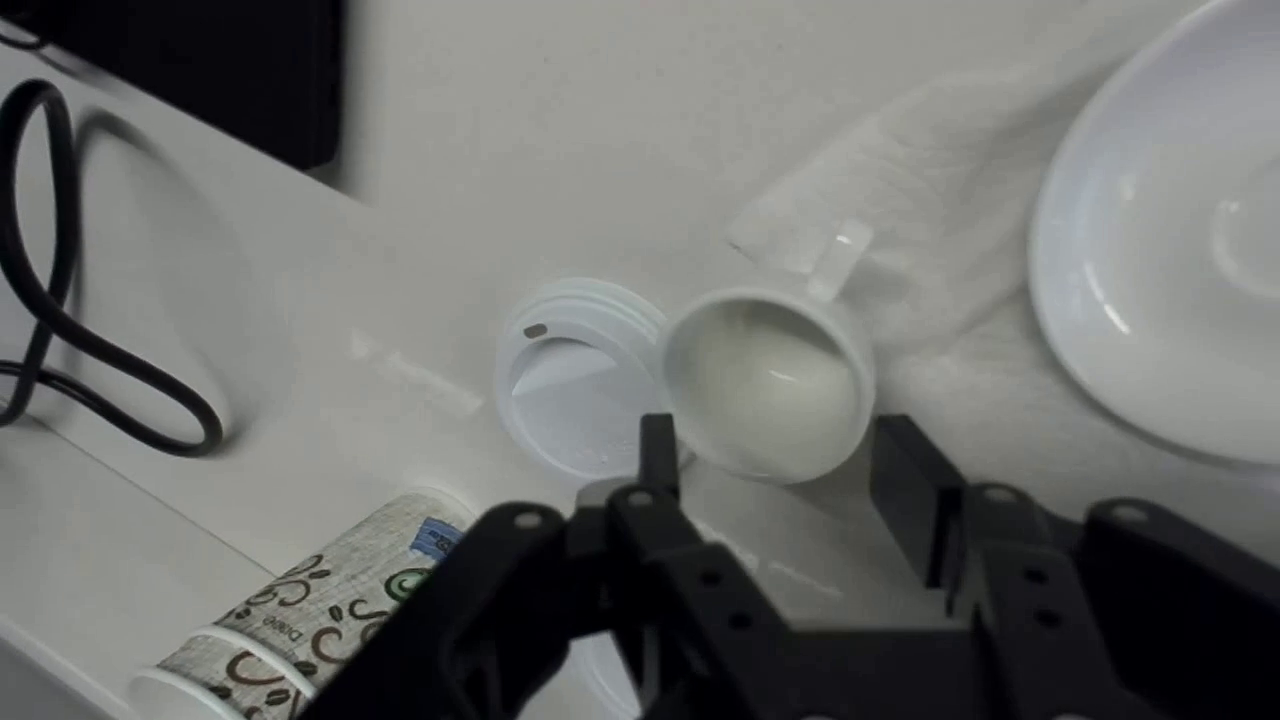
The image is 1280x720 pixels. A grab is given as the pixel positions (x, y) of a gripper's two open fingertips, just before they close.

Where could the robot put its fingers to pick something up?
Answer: [[673, 274], [906, 411]]

